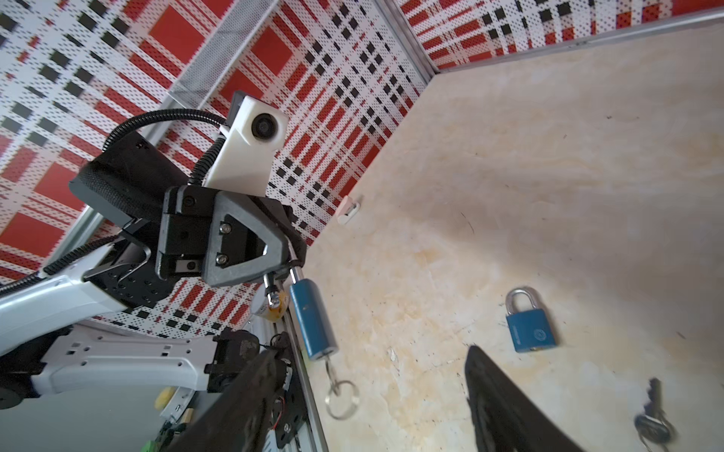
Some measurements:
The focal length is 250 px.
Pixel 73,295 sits 26 centimetres from the camera.
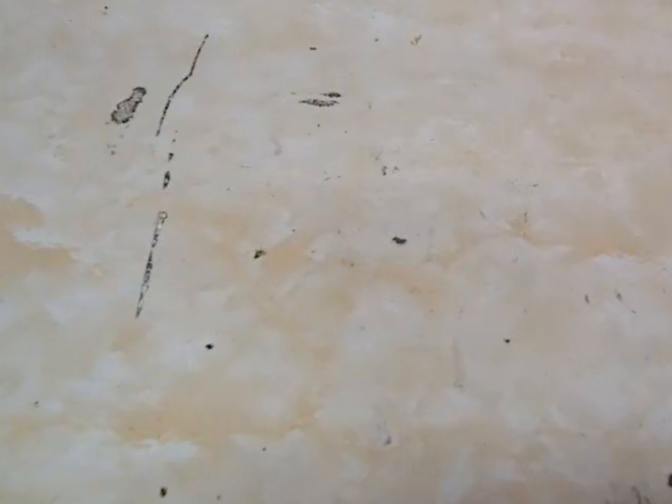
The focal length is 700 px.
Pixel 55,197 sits 27 centimetres from the camera.
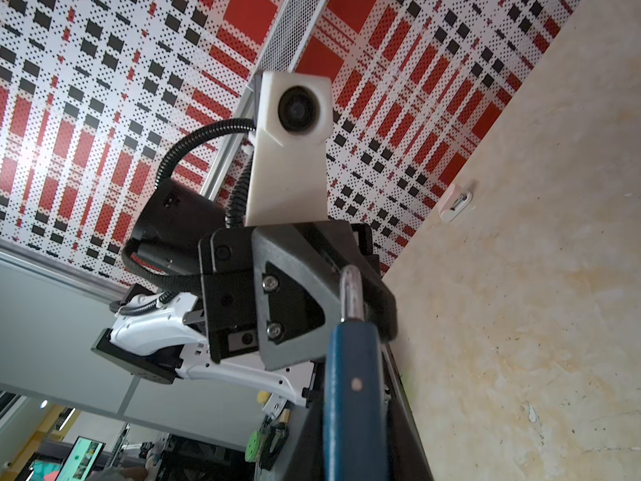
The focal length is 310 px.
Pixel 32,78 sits 60 centimetres from the camera.
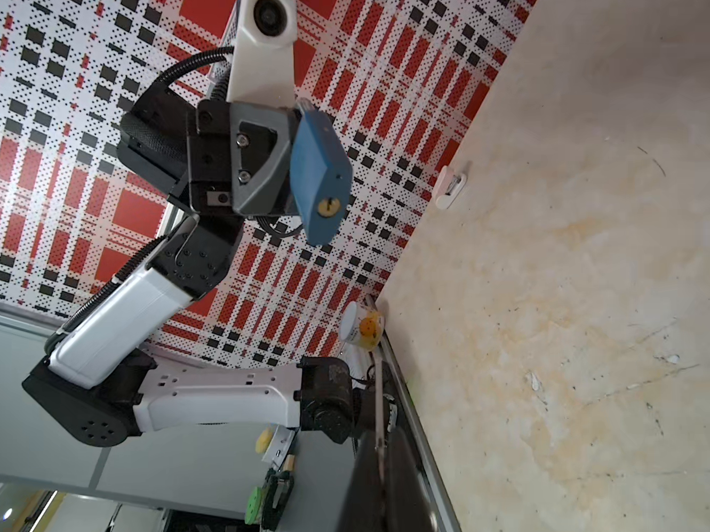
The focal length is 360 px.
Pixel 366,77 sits 66 centimetres from the camera.
